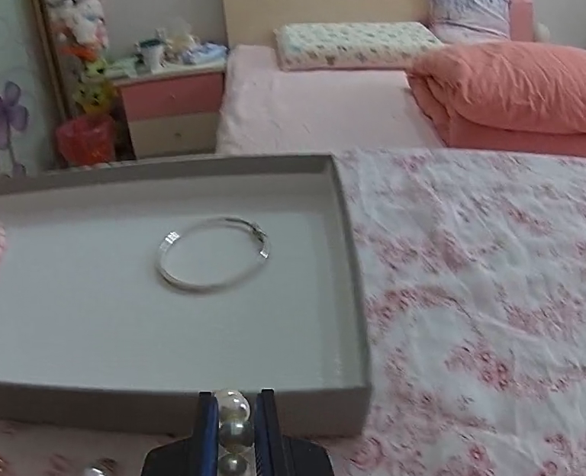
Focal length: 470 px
### From the camera, how far is the spot at pixel <320, 123> in cm? No need to be exact. Reply in plain English.
Around 129 centimetres.

### For the spot at pixel <420, 93> and the spot at pixel <407, 399>, which is farther from the camera? Reply in plain English.
the spot at pixel <420, 93>

### Tell me if the spot at pixel <7, 467> is nearer to the camera than 27 centimetres.
Yes

### I'd like the distance from the camera to the spot at pixel <477, 3>. (Unit: cm) No need to be exact. Reply in plain English.
185 centimetres from the camera.

### Which of the spot at pixel <299, 455> and the spot at pixel <578, 224> is at the front, depth-wise? Reply in plain English.
The spot at pixel <299, 455>.

### Give an estimate of the distance between the spot at pixel <320, 123> and the spot at pixel <299, 455>. (Unit: cm) No need to be exact. Reply in plain English.
The distance is about 126 centimetres.

### Based on this photo, what's the distance between the spot at pixel <407, 399> and the spot at pixel <578, 224> in cm? No need to be exact. Reply in plain English.
Best guess: 23 centimetres.

